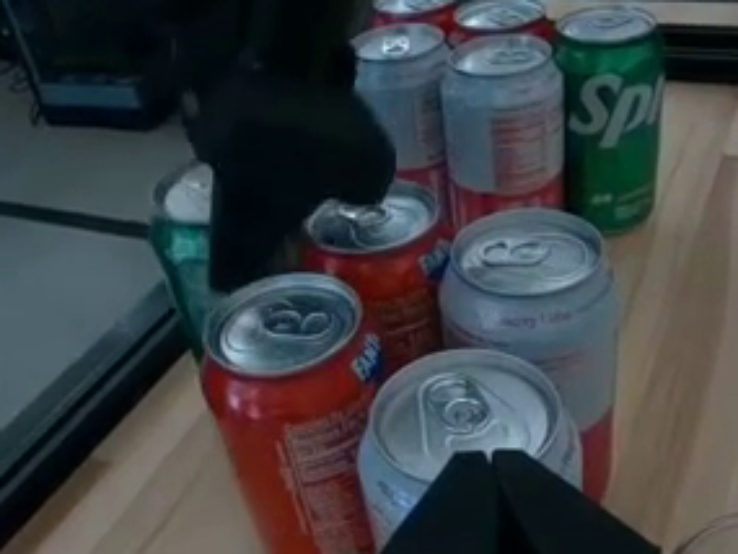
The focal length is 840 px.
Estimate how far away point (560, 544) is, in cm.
7.7
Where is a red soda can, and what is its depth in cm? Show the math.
Pixel: (503, 84)
Edges: (445, 134), (564, 126)
Apparent span = sqrt((564 - 445)**2 + (134 - 126)**2) = 119 px
True span ~ 6.4 cm
Depth = focal length * true span / apparent span = 840 * 6.4 / 119 = 45.2 cm
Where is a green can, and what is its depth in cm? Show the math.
Pixel: (612, 66)
Edges: (607, 6), (620, 228)
Apparent span = sqrt((620 - 607)**2 + (228 - 6)**2) = 222 px
True span ~ 12.7 cm
Depth = focal length * true span / apparent span = 840 * 12.7 / 222 = 48.1 cm
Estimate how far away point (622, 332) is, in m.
0.445
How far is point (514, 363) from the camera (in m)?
0.255
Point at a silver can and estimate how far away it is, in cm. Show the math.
Pixel: (467, 402)
Edges: (359, 466), (559, 402)
Apparent span = sqrt((559 - 359)**2 + (466 - 402)**2) = 210 px
True span ~ 6.0 cm
Depth = focal length * true span / apparent span = 840 * 6.0 / 210 = 24.0 cm
